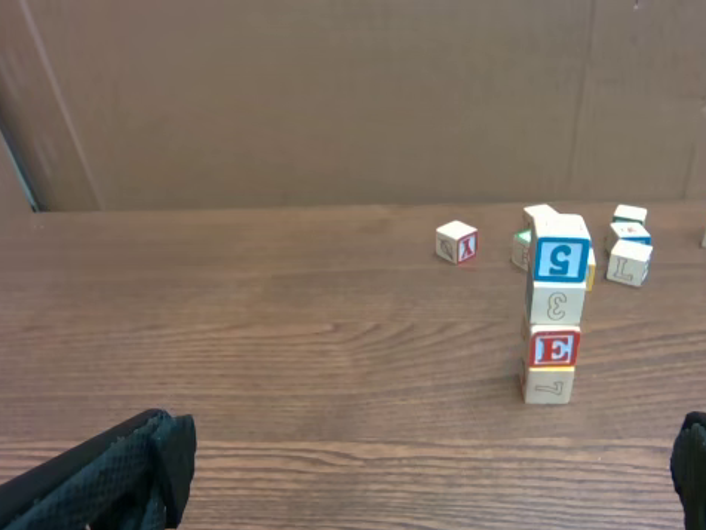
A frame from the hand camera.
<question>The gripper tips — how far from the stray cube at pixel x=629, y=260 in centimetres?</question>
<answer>About 38.6 centimetres straight-line.</answer>
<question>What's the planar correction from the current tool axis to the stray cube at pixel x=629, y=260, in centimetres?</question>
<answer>The sideways and vertical offset from the gripper's axis to the stray cube at pixel x=629, y=260 is 19.0 centimetres right and 11.0 centimetres down.</answer>
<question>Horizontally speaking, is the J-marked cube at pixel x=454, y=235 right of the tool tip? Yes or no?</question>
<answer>Yes</answer>
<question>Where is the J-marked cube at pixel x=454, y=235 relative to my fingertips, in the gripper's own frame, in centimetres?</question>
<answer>You'd move 3.7 centimetres right, 10.7 centimetres down and 36.7 centimetres forward.</answer>
